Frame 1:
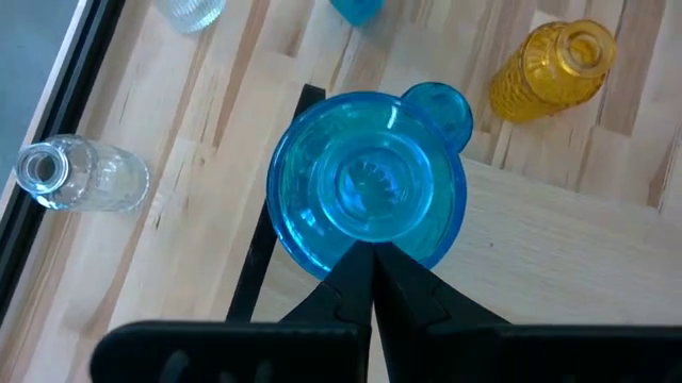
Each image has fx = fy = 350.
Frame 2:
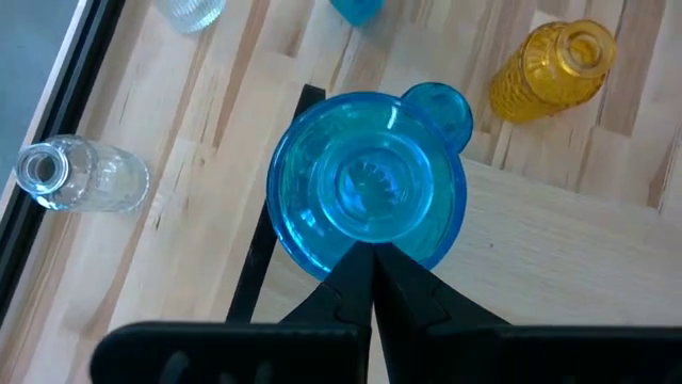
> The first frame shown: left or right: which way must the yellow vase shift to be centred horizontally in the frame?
left
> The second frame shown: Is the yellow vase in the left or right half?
right
